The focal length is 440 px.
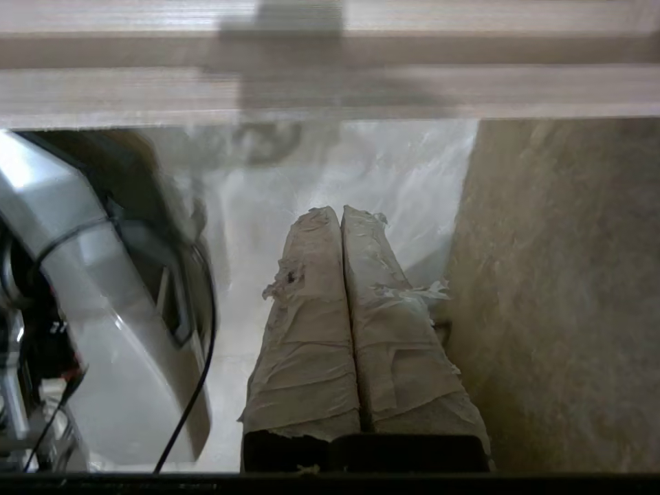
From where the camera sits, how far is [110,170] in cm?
46.1

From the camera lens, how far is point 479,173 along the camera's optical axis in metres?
0.69

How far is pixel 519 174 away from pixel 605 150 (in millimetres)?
149

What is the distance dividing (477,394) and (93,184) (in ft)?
2.20

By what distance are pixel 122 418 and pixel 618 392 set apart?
1.911 ft

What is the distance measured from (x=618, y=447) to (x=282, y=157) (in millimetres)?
537

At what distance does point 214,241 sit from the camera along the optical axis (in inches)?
29.61

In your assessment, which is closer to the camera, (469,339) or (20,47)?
(20,47)

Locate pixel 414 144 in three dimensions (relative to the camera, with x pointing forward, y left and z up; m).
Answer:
(0.675, -0.125, 0.154)

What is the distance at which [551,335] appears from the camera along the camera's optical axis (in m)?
0.56

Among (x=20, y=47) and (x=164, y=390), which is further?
(x=164, y=390)

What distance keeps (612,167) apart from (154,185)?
1.739ft

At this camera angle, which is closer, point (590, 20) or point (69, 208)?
point (590, 20)

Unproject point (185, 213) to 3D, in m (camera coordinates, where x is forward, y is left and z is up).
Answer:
(0.712, 0.237, 0.055)

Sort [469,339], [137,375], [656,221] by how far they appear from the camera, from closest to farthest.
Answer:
1. [656,221]
2. [137,375]
3. [469,339]

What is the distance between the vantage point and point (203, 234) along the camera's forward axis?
740 millimetres

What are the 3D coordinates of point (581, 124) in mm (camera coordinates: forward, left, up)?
(485, -265, 130)

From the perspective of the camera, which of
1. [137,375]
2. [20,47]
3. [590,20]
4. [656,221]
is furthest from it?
[137,375]

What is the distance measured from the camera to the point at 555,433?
0.56 meters

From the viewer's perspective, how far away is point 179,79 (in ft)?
0.57

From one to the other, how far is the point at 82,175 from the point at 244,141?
0.27m

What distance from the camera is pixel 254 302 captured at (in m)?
0.84

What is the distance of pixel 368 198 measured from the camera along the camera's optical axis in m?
0.74
